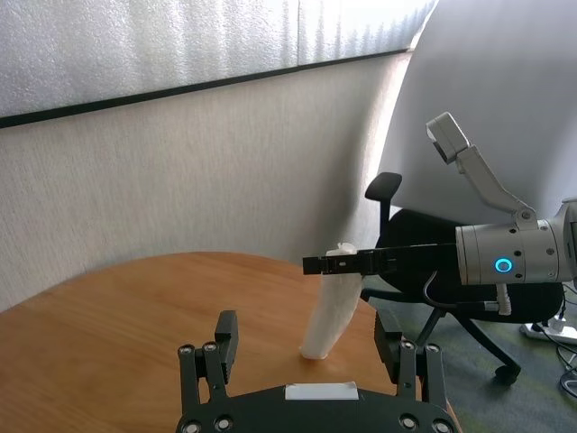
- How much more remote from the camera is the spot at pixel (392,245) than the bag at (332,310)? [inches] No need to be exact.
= 35
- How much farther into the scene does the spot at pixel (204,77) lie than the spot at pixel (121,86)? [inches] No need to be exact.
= 4
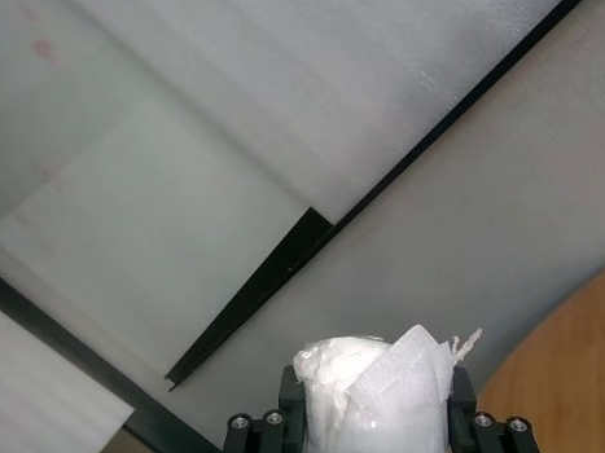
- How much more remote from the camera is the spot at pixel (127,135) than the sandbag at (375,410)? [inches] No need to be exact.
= 31
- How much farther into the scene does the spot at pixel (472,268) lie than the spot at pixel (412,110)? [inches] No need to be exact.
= 5
